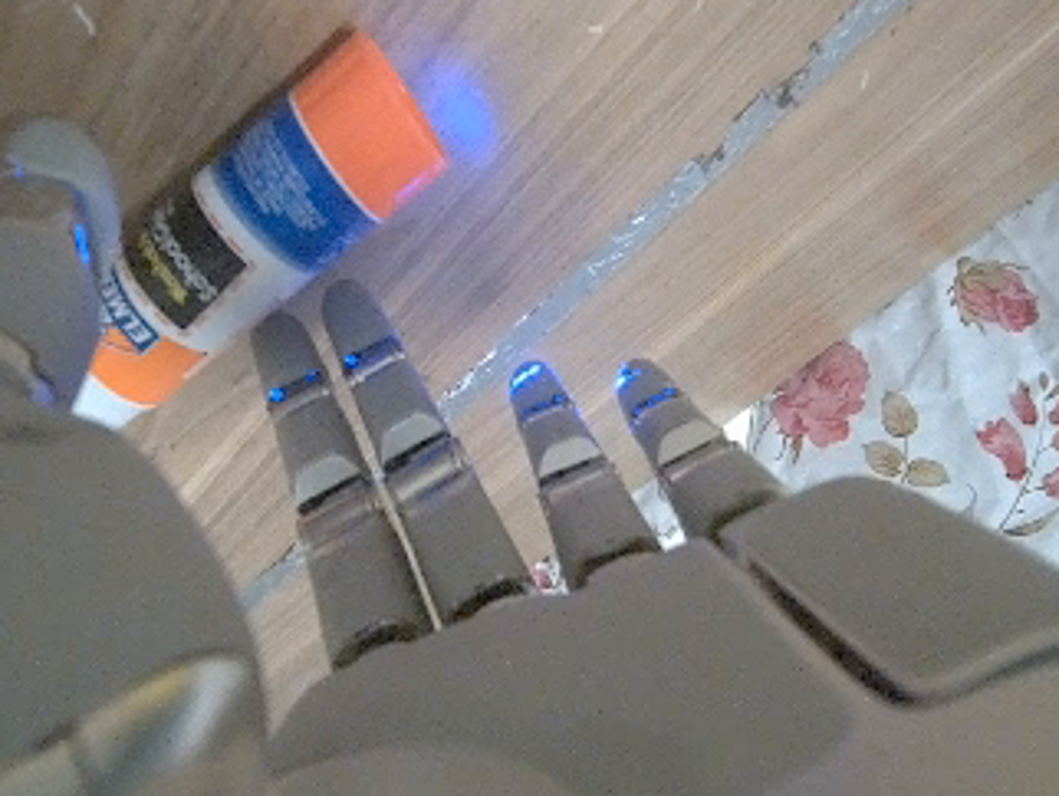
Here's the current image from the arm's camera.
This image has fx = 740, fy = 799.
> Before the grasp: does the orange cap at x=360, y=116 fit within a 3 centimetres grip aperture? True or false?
True
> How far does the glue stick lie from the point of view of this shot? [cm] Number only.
12.9
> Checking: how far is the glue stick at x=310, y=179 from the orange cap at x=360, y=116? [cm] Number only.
1.3
